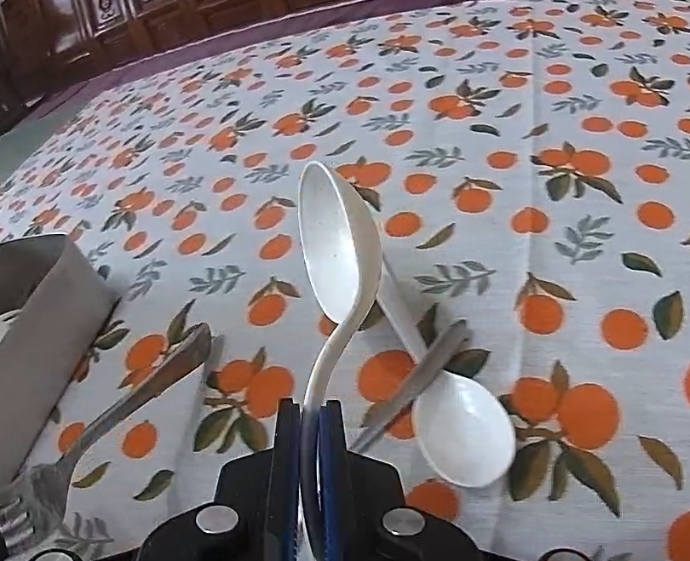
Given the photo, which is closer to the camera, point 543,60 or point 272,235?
point 272,235

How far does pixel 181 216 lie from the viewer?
378 millimetres

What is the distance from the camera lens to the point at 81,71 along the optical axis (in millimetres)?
1625

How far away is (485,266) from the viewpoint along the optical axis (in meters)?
0.249

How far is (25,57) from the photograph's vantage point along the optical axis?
1685mm

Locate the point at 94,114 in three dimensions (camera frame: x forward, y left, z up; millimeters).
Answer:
(722, 387, 262)

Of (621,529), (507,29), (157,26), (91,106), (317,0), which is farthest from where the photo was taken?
(157,26)

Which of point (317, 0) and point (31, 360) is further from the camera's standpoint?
point (317, 0)

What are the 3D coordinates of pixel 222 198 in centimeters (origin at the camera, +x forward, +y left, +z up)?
(37.5, 8.9, 6.0)

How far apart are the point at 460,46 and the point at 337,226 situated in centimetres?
37.6

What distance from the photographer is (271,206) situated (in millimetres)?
346

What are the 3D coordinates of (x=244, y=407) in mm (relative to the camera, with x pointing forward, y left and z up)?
(231, 45, -58)

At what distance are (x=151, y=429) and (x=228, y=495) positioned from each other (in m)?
0.170

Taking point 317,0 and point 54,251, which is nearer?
point 54,251

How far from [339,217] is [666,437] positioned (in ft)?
0.467

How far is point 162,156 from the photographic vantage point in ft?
1.575

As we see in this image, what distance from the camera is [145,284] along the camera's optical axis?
32.7cm

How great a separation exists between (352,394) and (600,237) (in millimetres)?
143

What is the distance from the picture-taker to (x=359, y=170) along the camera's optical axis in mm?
344

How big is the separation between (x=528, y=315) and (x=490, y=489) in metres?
0.082

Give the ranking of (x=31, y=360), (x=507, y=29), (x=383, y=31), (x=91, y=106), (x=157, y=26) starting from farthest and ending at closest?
(x=157, y=26) → (x=91, y=106) → (x=383, y=31) → (x=507, y=29) → (x=31, y=360)

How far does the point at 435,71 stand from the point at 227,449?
35.7 centimetres

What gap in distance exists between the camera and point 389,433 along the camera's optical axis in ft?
0.656
